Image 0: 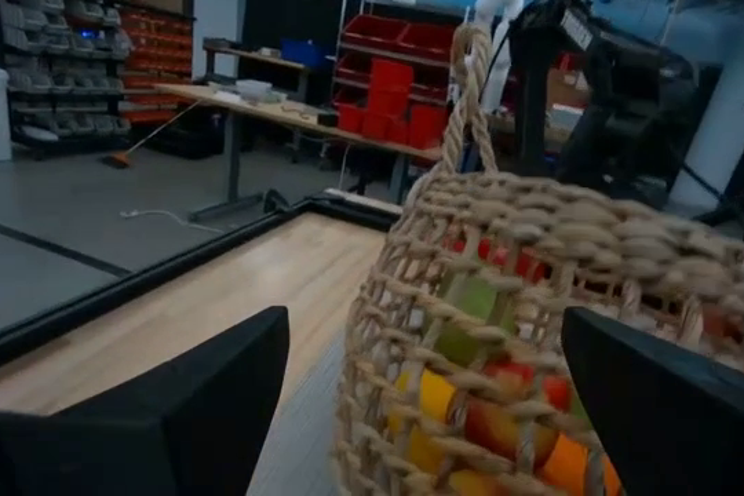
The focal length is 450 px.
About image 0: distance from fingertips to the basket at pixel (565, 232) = 0.09m
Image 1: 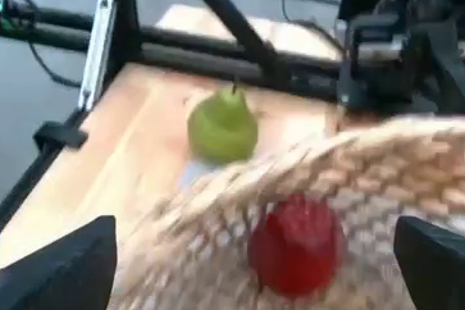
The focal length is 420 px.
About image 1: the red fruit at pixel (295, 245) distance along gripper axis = 0.17m
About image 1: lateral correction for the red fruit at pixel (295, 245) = Right by 0.04m
